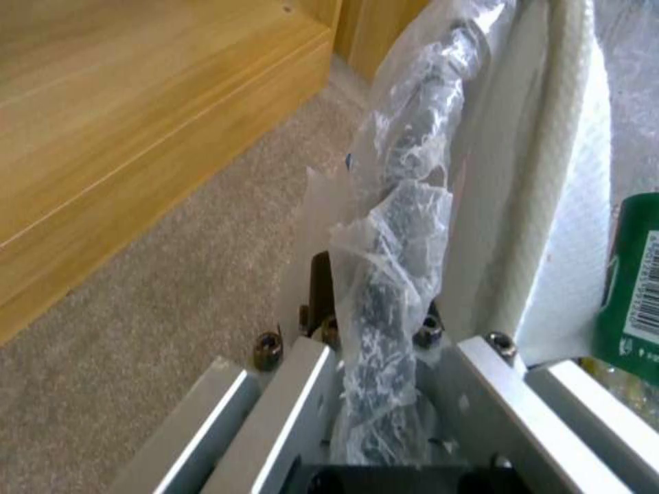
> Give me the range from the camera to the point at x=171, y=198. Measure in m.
0.385 m
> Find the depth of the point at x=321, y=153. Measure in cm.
50.4 cm
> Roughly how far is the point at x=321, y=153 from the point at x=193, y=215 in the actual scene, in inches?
7.8 in
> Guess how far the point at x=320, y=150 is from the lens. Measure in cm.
50.6 cm
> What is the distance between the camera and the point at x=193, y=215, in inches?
15.7 in
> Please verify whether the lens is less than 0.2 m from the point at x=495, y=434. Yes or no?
Yes
